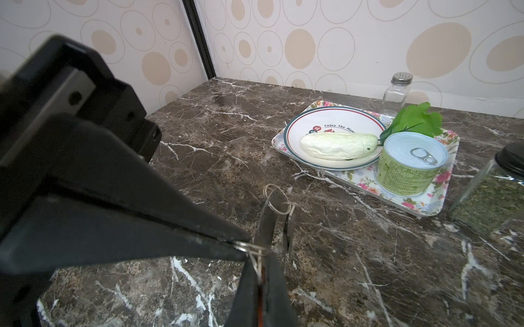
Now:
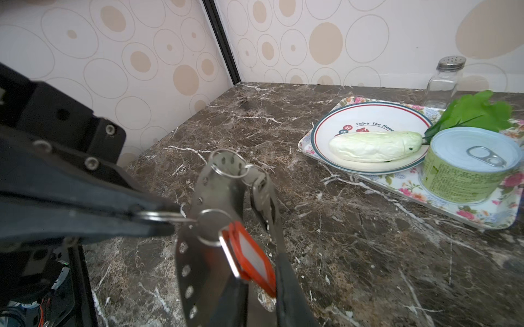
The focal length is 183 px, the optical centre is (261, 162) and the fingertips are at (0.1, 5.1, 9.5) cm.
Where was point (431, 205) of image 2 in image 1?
[383, 197]
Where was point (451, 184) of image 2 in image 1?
[398, 179]
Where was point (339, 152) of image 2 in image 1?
[309, 150]
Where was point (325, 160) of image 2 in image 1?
[297, 157]
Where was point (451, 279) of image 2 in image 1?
[395, 258]
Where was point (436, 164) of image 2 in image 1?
[388, 162]
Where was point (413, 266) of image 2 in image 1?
[367, 249]
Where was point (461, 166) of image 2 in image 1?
[406, 163]
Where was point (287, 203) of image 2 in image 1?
[260, 196]
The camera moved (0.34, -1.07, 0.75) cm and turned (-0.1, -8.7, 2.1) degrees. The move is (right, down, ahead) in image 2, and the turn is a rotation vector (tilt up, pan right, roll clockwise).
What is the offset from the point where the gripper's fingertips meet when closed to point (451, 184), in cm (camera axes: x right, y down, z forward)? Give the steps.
Same point in image 1: (398, 179)
Lens distortion: small
Corrected for the turn = (398, 179) rotated by (0.1, 8.7, -2.1) degrees = (448, 175)
Parallax in y = 175 - 184 = -9 px, too small to triangulate
Depth by eye: about 22.6 cm
Right of the camera: about 23.5 cm
Down from the camera: about 2.5 cm
From the fingertips = (right, down, depth) - fingertips = (23.5, 2.5, 22.6) - (0.1, 5.1, 9.5) = (23.4, -2.6, 13.1) cm
Between the fingers? no
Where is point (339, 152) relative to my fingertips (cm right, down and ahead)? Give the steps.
Same point in image 1: (309, 150)
Lens distortion: small
Corrected for the turn = (309, 150) rotated by (0.1, 8.7, -2.1) degrees = (340, 147)
Parallax in y = 147 - 152 = -5 px, too small to triangulate
Depth by eye: about 31.1 cm
Right of the camera: about 13.3 cm
Down from the camera: about -1.5 cm
From the fingertips = (right, down, depth) - fingertips = (13.3, -1.5, 31.1) - (0.1, 5.1, 9.5) = (13.2, -6.6, 21.6) cm
Between the fingers? no
